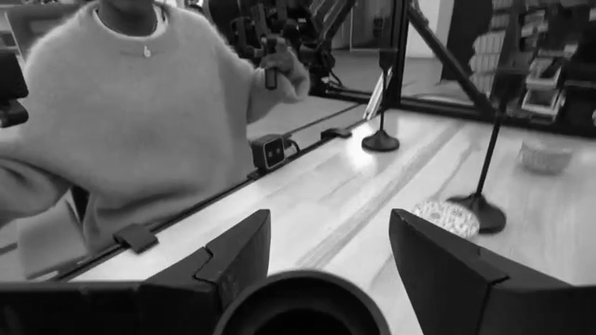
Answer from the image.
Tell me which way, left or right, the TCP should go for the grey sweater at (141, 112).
Left

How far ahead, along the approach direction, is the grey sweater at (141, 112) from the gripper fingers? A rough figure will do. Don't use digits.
Three hundred forty-six millimetres

